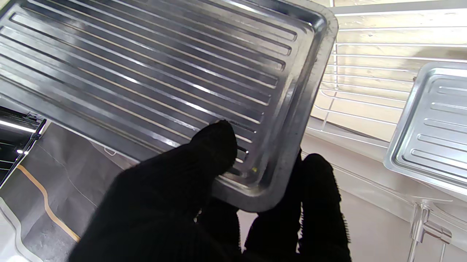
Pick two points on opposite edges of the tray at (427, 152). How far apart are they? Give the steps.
Real span: about 16.0 cm
Edge pixels: (425, 64), (425, 181)
Span in pixels = 181 - 64 = 117 px
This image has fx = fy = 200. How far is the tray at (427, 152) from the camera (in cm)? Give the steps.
Depth = focal length * real span / span in pixels = 200 * 16.0 / 117 = 27.4 cm
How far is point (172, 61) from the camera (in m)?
0.134
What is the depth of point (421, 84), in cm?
26.4
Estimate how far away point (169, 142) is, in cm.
11.9
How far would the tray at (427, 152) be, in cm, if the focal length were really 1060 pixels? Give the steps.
Depth = focal length * real span / span in pixels = 1060 * 16.0 / 117 = 145.0 cm
